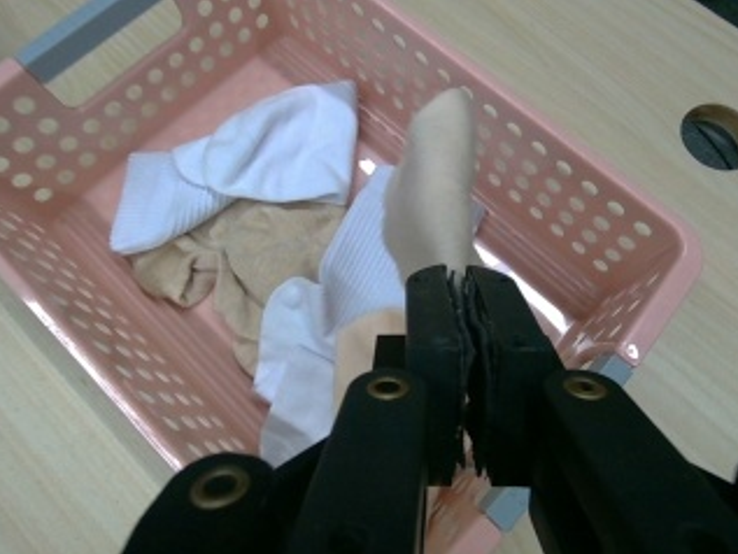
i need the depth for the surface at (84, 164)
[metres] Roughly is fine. 0.30
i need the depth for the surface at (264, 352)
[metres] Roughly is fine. 0.27
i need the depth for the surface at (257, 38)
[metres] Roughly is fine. 0.33
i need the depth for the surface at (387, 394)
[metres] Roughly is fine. 0.07
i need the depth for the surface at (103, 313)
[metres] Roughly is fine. 0.26
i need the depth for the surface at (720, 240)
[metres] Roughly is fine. 0.29
